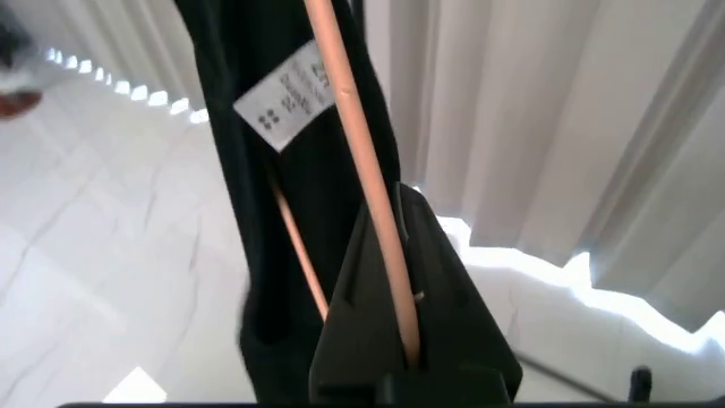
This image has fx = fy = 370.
1. Do you think the point at column 61, row 345 or the point at column 620, row 154 is closer to the camera?
point at column 620, row 154
2. What depth would a depth sensor at the camera report for the point at column 156, row 317? (Unit: inches) Round it. Number only.
47
3. How far away does the point at column 545, row 154 sit from the point where this was shot? (Unit: inches) Round it. Number only.
37
4. Which of the point at column 401, row 67 and the point at column 151, row 245 is at the front, depth-wise?
point at column 401, row 67
5. What distance separates the point at column 33, row 356 from the camera? (Unit: inches) Round it. Number only.
46
